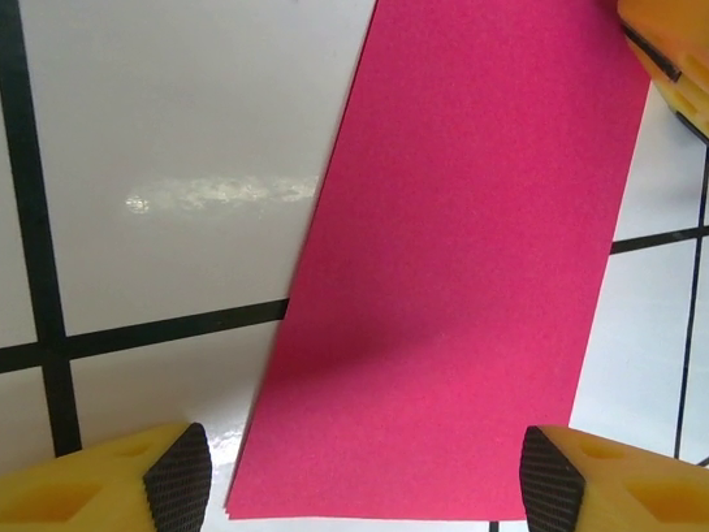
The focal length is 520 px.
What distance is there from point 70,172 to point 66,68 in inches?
0.60

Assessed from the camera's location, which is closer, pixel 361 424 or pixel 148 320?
pixel 148 320

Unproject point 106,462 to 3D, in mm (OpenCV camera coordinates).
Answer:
(-37, 29, 76)

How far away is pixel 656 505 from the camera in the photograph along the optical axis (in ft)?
0.234

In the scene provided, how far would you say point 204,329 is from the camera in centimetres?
9.4

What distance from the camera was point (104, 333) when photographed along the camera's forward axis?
0.278ft

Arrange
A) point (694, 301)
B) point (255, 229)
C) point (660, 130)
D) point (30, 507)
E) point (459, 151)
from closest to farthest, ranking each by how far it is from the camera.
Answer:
point (30, 507) < point (255, 229) < point (459, 151) < point (660, 130) < point (694, 301)

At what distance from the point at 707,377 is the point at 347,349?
0.170 meters

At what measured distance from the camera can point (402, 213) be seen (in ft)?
0.367

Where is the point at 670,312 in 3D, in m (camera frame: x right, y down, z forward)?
(0.111, 0.016, 0.178)

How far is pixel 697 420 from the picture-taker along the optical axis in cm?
20.3

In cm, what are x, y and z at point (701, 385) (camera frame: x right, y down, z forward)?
(13.7, 4.7, 20.0)

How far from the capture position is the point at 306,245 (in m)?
0.101

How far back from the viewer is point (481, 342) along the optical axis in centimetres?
13.1

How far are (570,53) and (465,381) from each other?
0.089 metres

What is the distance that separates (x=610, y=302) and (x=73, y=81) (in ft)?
0.498

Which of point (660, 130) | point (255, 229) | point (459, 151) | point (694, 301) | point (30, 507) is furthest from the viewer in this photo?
point (694, 301)

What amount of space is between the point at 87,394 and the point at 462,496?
3.86 inches

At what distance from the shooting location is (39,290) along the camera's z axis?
0.079 m

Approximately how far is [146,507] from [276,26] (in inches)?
3.15

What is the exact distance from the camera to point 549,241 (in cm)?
13.9

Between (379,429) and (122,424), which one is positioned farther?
(379,429)
